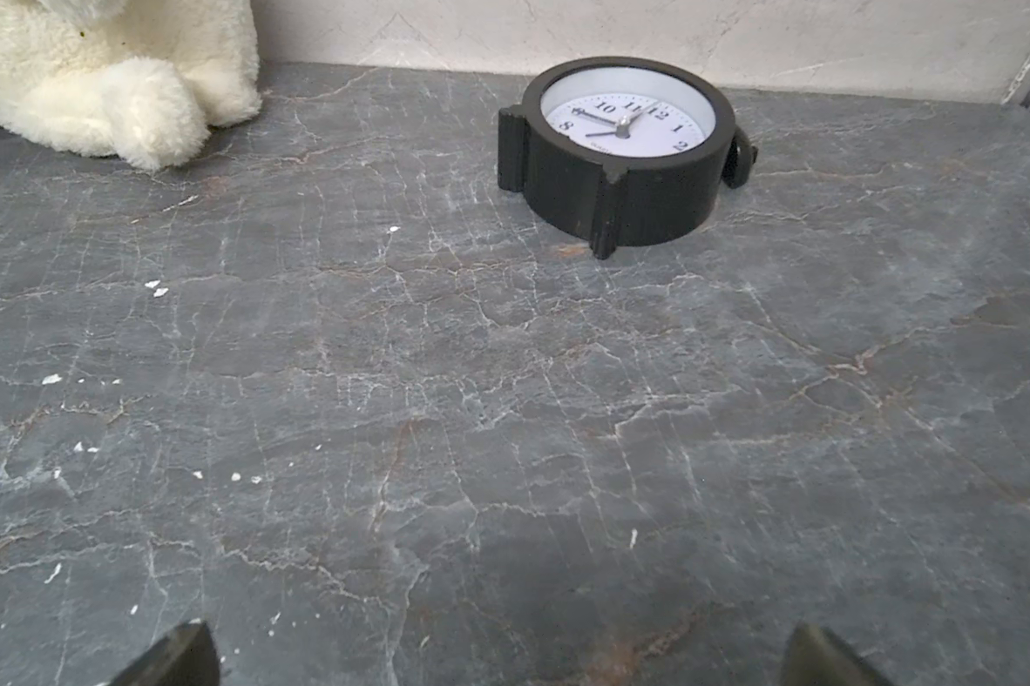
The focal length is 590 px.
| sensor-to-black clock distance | 284 mm |
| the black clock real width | 108 mm |
